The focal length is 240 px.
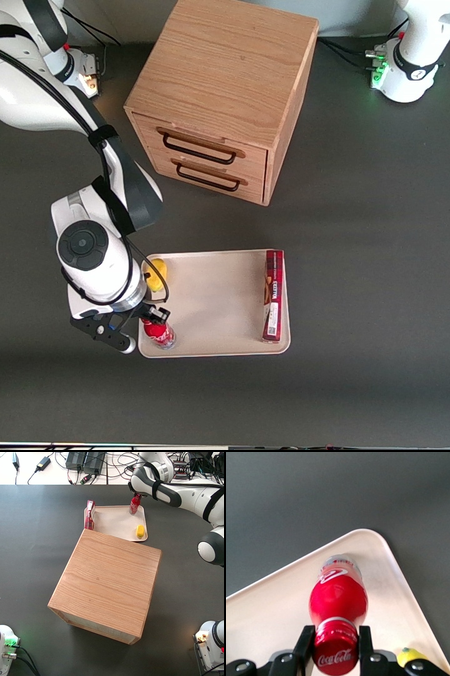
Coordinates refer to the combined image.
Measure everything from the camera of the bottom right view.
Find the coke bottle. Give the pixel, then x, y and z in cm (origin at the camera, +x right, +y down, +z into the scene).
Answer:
(338, 604), at (0.0, 2.6, 15.8)

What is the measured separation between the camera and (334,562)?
0.218 metres

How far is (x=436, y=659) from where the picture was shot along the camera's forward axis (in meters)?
0.310

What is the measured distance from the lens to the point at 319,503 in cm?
32.3

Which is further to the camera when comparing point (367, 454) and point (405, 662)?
point (367, 454)

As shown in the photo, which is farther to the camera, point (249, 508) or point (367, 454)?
point (249, 508)

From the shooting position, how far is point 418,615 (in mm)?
311

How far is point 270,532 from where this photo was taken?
33.4cm

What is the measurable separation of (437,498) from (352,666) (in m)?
0.251

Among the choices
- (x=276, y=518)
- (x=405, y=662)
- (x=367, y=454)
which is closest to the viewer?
(x=405, y=662)

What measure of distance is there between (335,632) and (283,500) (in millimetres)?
247

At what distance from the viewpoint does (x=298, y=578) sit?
0.330m

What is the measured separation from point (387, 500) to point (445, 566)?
4.46 inches

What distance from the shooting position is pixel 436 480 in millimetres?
301

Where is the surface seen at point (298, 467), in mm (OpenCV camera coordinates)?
(-53, -131, 325)

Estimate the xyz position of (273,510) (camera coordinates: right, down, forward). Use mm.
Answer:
(-89, -74, 332)

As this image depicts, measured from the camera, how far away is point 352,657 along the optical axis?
128 millimetres

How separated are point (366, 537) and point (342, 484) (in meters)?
0.076

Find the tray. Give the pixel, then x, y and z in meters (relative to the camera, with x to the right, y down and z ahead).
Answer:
[258, 619], at (-0.108, 0.075, 0.340)
